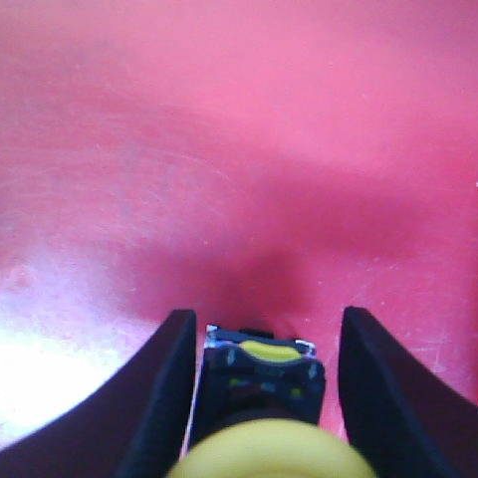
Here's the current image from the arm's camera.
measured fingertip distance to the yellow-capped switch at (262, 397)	0.017 metres
